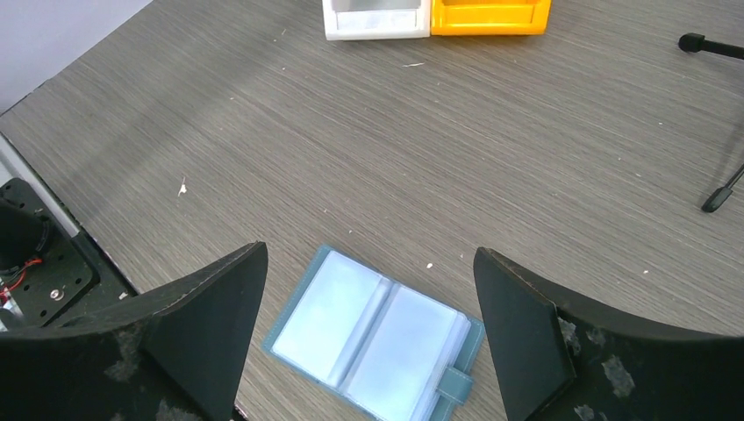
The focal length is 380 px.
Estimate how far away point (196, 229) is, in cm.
38.6
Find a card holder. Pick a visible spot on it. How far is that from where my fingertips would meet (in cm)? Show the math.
Where the fingertips would meet: at (366, 254), depth ≈ 14.9 cm
Card holder: at (373, 339), depth ≈ 29.9 cm
Ahead = object depth - fingertip depth = 29.9 - 14.9 = 15.0 cm
Right of the fingertips ≈ 0.2 cm
Down from the fingertips ≈ 8.4 cm
Straight-line distance = √(ahead² + right² + down²) = √(15.0² + 0.2² + 8.4²) = 17.2 cm
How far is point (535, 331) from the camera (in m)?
0.093
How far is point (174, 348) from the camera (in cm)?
8.3
